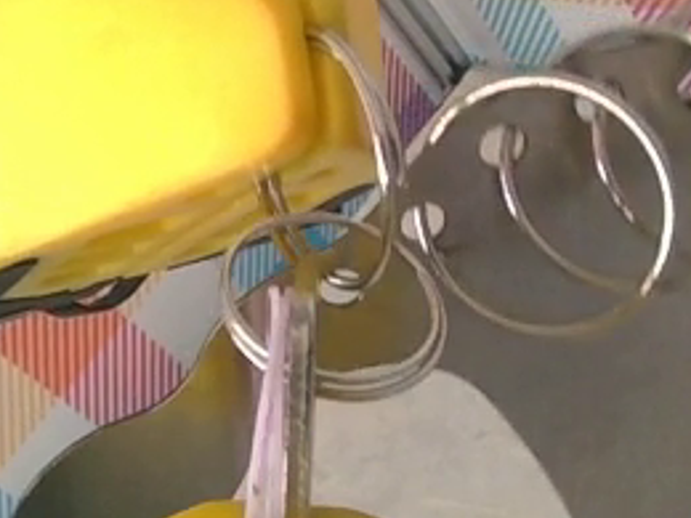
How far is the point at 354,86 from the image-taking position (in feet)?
0.292

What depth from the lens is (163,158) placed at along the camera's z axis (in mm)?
93

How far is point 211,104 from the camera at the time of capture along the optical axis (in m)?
0.090

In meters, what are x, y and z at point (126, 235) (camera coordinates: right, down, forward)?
(-0.021, -0.002, 0.101)

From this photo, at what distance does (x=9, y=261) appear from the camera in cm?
10.1

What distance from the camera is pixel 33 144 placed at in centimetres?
9.5

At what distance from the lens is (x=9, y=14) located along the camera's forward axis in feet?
0.301

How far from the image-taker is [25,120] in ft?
0.311

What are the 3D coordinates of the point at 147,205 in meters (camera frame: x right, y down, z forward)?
(-0.018, -0.005, 0.095)

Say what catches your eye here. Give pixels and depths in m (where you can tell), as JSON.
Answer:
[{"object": "key", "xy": [275, 450], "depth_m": 0.072}, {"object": "small split ring", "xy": [341, 304]}]

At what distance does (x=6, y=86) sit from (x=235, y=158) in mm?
23

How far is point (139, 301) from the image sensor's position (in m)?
0.893
